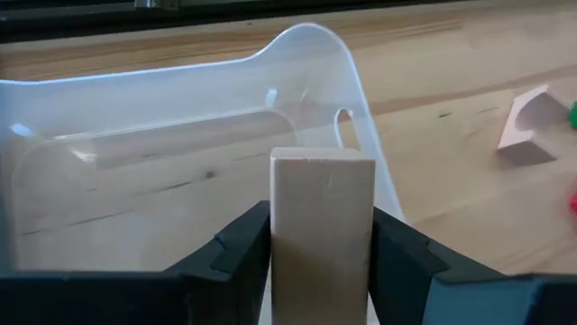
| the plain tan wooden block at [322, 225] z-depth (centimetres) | 8.3 |
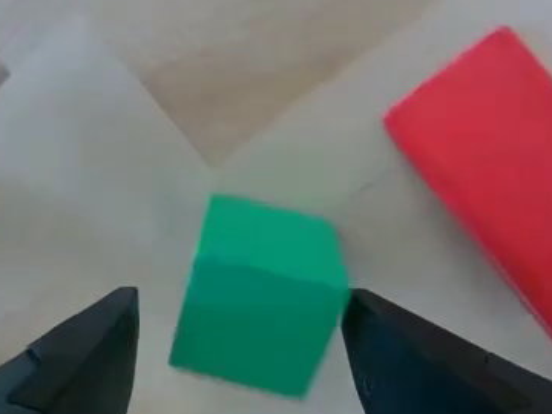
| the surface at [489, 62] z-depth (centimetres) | 10.7 |
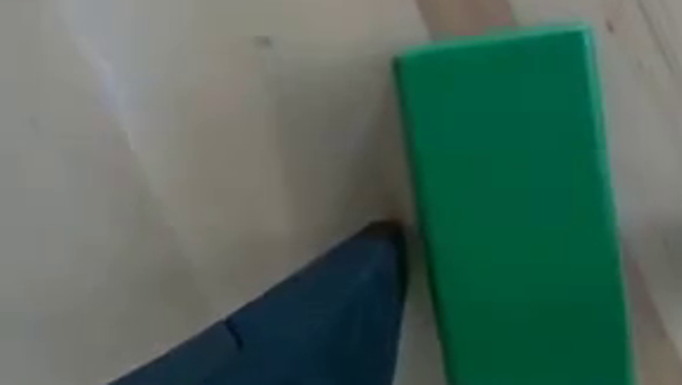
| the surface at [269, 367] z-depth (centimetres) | 7.0 |
